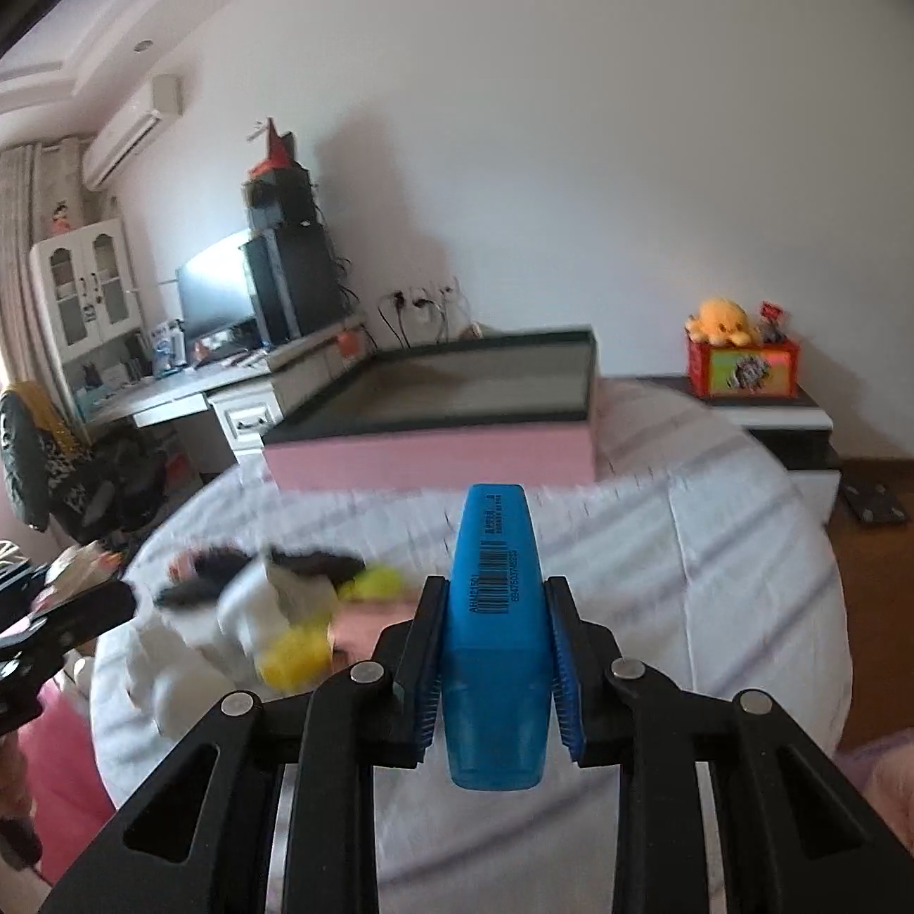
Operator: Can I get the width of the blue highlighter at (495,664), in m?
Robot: About 0.025 meters across.
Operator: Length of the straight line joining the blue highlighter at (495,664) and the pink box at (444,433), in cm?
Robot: roughly 22.8 centimeters
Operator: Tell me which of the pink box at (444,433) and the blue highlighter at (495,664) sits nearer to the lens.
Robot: Going with the blue highlighter.
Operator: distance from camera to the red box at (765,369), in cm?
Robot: Maybe 102.1 centimeters.
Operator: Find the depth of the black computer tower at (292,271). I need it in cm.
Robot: Roughly 110.6 centimeters from the viewpoint.
